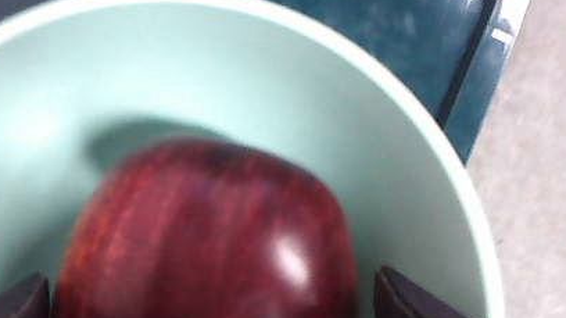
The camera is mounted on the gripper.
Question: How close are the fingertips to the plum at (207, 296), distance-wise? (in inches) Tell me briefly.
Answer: I'd put it at 0.8 inches.

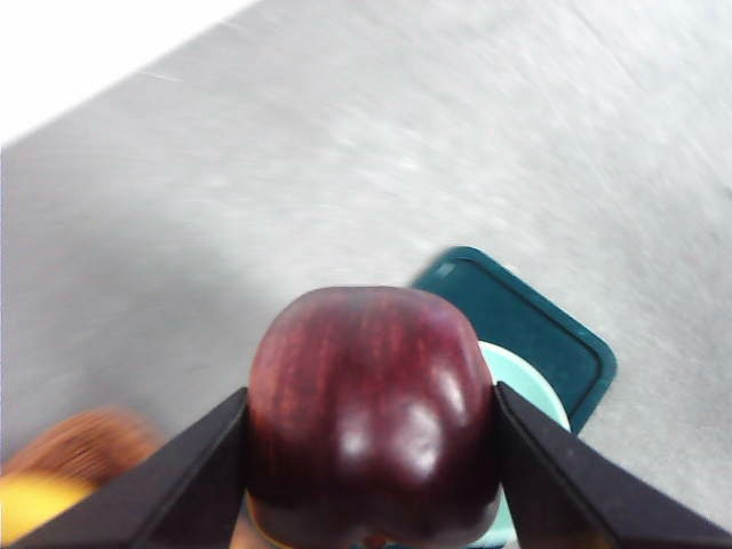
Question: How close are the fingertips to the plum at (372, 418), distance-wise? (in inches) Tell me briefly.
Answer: I'd put it at 1.1 inches.

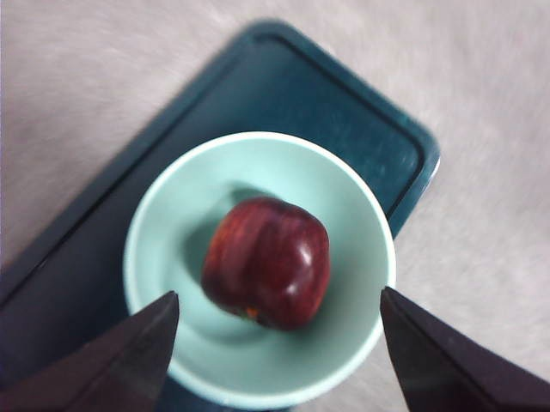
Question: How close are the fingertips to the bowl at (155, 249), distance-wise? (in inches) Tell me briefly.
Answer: I'd put it at 3.7 inches.

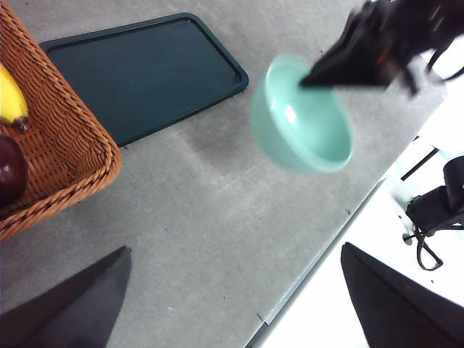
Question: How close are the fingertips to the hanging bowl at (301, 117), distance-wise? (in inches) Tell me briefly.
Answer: I'd put it at 12.3 inches.

